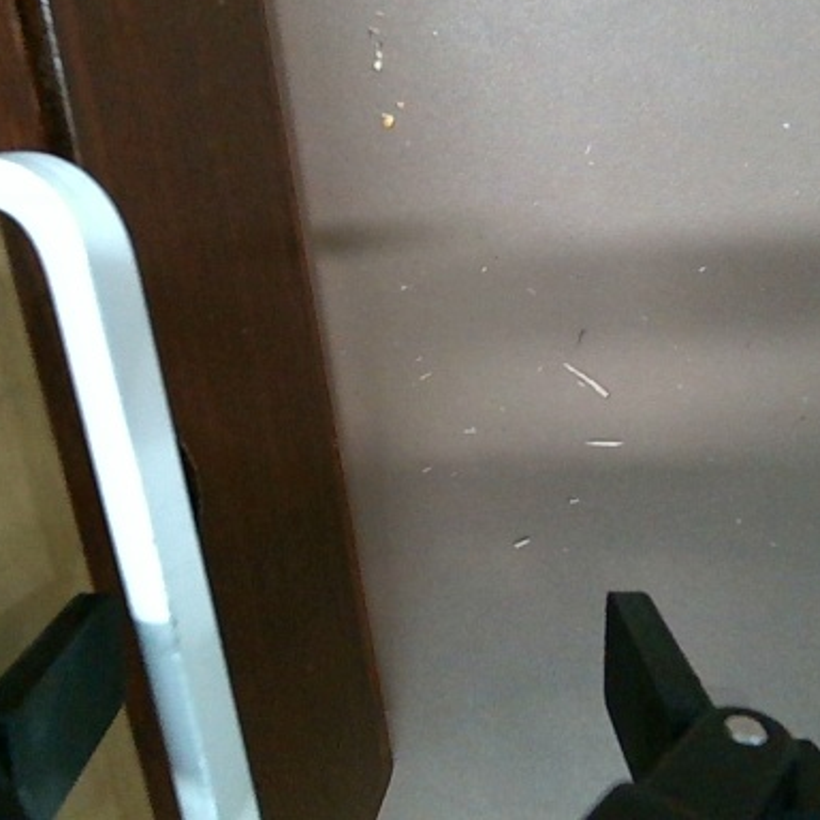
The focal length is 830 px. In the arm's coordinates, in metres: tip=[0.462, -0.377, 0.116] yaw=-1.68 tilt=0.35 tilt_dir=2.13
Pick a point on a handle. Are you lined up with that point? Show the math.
Handle: at (124, 372)
Where the gripper would land: (473, 399)
Offset right in the picture ~ -0.026 m
Offset up in the picture ~ 0.063 m
Picture right, in the arm's axes = (cos(yaw), sin(yaw)) = (cos(-1.68), sin(-1.68)) = (-0.109, -0.994)
Picture up, in the arm's axes = (-sin(yaw), cos(yaw)) = (0.994, -0.109)
Move = offset right * picture right + offset up * picture up = -0.026 * (-0.109, -0.994) + 0.063 * (0.994, -0.109) = (0.065, 0.019) m
Goal = tip + move = (0.462, -0.377) + (0.065, 0.019) = (0.527, -0.358) m
Distance to move = sqrt(0.065**2 + 0.019**2) = 0.068 m
Lined up (within 0.02 m)? 0.068 >= 0.02, so no
